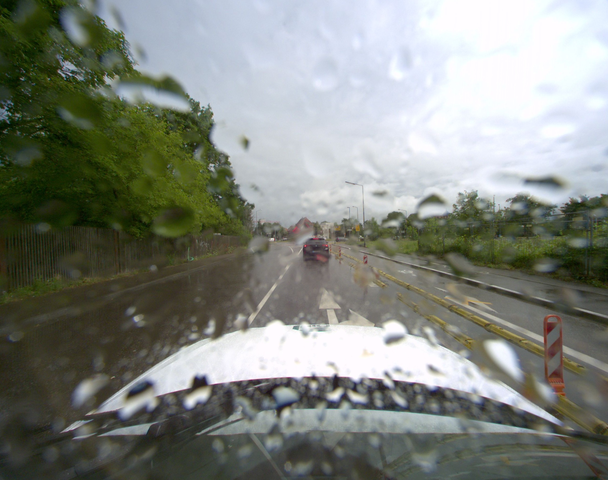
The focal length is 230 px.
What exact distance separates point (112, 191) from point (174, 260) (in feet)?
16.9

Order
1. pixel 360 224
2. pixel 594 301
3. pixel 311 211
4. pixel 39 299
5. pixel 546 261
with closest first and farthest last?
pixel 594 301
pixel 39 299
pixel 546 261
pixel 360 224
pixel 311 211

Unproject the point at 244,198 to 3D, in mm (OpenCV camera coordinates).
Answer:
(-14269, -8922, 50709)

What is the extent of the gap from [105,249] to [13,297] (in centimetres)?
381

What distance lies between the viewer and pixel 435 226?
52.5 ft

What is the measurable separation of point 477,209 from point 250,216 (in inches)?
1541

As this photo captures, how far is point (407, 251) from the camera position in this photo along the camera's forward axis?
17.7m

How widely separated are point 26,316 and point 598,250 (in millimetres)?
16135

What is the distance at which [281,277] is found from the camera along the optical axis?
874 cm

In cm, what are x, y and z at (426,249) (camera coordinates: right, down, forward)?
(825, 77, 1585)

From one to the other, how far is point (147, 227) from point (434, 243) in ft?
56.8

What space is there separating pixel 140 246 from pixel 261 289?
29.0 feet

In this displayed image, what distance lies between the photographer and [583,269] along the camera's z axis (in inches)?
259

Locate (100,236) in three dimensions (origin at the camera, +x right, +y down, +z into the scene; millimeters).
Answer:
(-8469, -96, 9260)

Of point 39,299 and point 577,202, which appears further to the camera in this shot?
point 577,202

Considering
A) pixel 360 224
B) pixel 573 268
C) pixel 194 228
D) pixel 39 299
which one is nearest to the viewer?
pixel 39 299

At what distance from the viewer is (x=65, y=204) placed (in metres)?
9.91

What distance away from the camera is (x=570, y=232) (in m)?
6.97

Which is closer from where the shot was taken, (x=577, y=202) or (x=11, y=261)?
(x=11, y=261)

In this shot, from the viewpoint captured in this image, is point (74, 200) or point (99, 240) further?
point (74, 200)

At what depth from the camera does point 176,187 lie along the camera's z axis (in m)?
11.3

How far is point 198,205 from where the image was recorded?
1203 cm

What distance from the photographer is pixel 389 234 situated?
5284 cm
